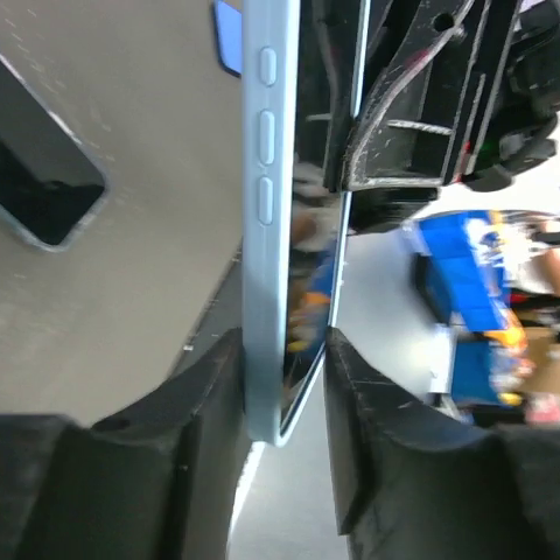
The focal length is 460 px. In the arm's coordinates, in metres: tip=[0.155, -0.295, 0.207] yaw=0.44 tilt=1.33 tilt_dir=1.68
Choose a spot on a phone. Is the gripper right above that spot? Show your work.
Phone: at (303, 263)
Spot straight below the gripper: (283, 339)
Gap right in the image ~ -0.002 m
Gap up in the image ~ 0.023 m
Image right, in the arm's axes = (cos(yaw), sin(yaw)) = (cos(0.44), sin(0.44)) = (0.905, 0.426)
Image up, in the arm's axes = (-sin(yaw), cos(yaw)) = (-0.426, 0.905)
Move = gap right * image right + gap up * image up = -0.002 * (0.905, 0.426) + 0.023 * (-0.426, 0.905) = (-0.012, 0.020) m
Target = tip + move = (0.155, -0.295) + (-0.012, 0.020) = (0.143, -0.275) m
Length of the move = sqrt((-0.012)**2 + 0.020**2) = 0.023 m
Lined up (within 0.02 m)? 0.023 >= 0.02, so no
